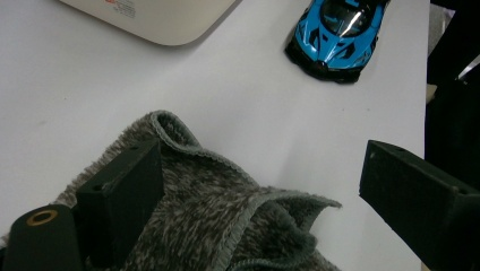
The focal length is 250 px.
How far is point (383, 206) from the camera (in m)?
0.084
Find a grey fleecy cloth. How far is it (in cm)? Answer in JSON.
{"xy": [230, 225], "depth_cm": 9.9}
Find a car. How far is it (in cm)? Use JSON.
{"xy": [331, 47], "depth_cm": 19.8}
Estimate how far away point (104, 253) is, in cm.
6.4
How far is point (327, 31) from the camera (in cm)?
20.4
